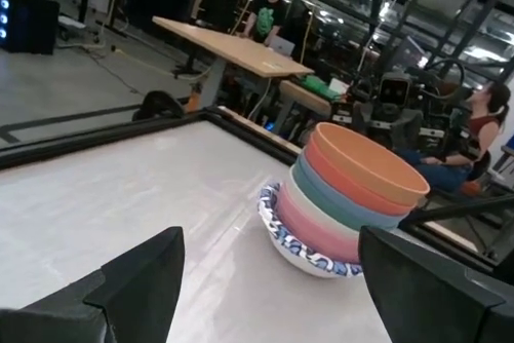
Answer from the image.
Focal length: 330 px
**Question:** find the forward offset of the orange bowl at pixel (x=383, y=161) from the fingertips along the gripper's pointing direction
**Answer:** 13 in

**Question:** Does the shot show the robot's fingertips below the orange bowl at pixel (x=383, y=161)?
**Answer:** yes

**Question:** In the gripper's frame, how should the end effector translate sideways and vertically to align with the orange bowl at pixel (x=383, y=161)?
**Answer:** right by 7 in; down by 3 in

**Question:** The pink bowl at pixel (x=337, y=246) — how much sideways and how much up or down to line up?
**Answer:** right by 4 in; down by 6 in

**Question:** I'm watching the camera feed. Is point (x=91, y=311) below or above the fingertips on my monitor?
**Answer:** below

